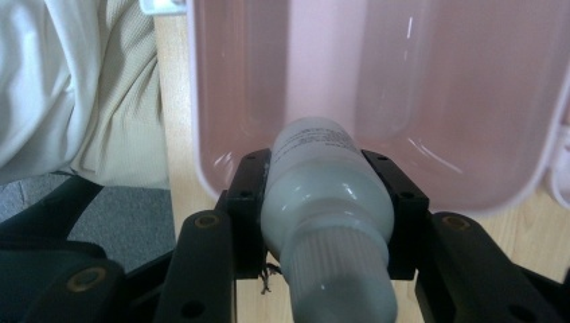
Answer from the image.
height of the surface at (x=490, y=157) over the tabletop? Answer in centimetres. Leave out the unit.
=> 9.8
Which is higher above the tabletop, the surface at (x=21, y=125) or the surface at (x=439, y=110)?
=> surface at (x=439, y=110)
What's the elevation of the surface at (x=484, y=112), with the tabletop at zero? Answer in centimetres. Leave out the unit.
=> 7.7
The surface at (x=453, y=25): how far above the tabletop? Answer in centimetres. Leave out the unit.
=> 1.9
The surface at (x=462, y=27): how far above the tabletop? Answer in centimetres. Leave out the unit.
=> 2.9
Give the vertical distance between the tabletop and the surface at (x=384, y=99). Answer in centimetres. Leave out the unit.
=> 0.0
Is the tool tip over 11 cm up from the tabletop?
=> Yep.
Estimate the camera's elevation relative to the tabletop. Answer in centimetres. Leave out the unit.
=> 25.0
